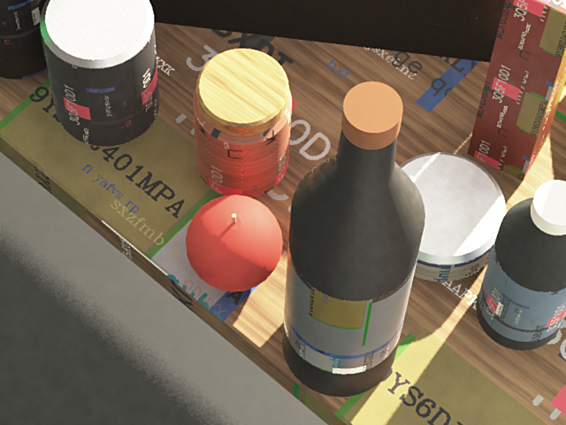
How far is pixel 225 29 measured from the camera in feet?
3.980

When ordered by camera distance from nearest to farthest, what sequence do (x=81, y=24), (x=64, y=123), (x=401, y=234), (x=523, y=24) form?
(x=401, y=234)
(x=523, y=24)
(x=81, y=24)
(x=64, y=123)

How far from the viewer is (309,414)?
1929mm

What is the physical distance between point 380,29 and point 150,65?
7.03 inches

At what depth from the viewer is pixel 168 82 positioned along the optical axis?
119.3 cm

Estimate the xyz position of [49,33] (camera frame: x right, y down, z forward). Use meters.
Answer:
(-0.151, -0.116, 1.078)

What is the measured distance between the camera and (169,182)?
3.789 feet

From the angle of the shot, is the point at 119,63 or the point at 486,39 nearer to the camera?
the point at 119,63

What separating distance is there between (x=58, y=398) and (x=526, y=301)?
0.996 m

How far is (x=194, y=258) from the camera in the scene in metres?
1.086

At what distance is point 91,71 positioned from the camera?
1.075m

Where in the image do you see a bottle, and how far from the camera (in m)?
[352,252], 0.911 m

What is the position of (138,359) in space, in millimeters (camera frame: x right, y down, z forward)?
(-170, 173, 1955)

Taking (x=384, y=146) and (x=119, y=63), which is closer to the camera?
(x=384, y=146)

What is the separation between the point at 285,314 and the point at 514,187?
0.697 ft

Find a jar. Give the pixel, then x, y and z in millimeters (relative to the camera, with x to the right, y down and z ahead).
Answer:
(241, 123), at (-26, -57, 1063)

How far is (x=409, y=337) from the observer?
1106 mm

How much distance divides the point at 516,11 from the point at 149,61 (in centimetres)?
25.0

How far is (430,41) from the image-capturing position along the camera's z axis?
1.193 metres
